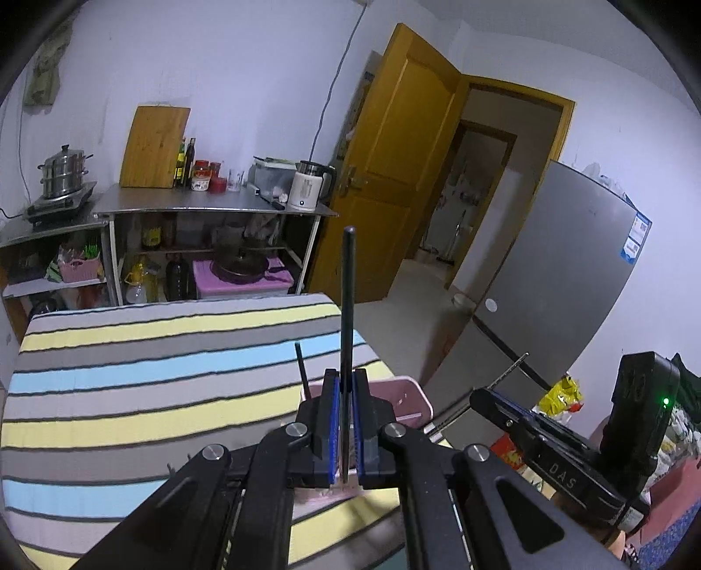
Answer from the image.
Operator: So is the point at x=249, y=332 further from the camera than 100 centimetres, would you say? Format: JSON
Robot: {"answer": false}
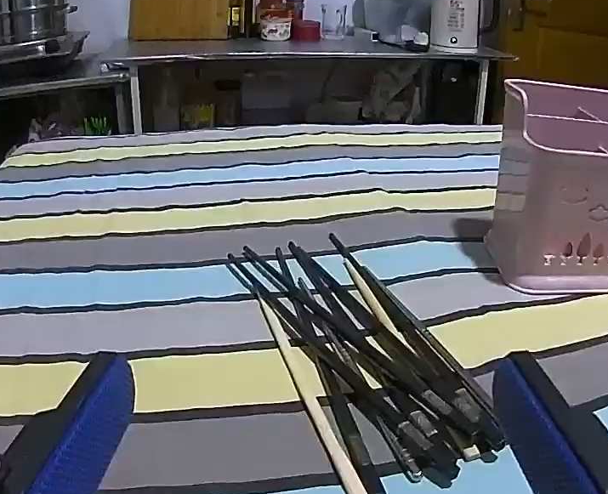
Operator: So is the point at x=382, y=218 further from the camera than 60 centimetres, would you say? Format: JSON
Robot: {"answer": false}
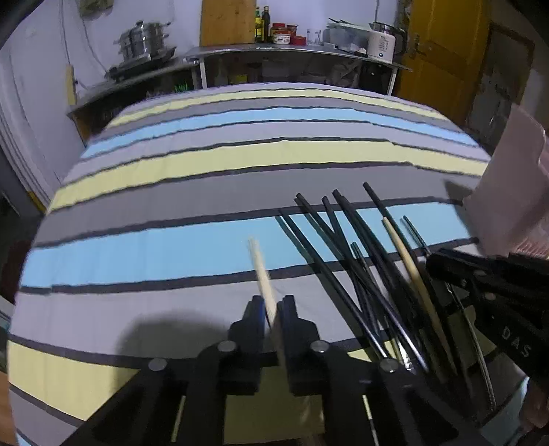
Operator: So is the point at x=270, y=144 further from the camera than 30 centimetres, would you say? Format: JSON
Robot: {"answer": false}
